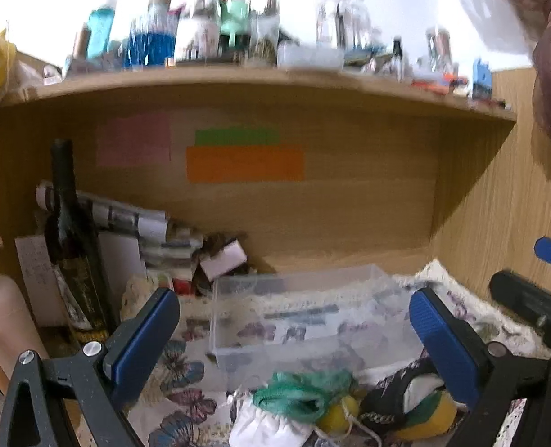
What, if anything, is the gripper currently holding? The gripper is not holding anything.
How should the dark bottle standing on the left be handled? It should be grasped firmly around its body and kept upright, as it may be made of glass.
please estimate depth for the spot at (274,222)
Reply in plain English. The spot at (274,222) sits about 51.2 cm away.
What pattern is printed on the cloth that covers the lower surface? A butterfly print.
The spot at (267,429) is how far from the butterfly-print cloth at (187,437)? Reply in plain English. Around 8.7 cm, point to point.
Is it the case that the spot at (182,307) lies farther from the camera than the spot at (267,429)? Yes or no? yes
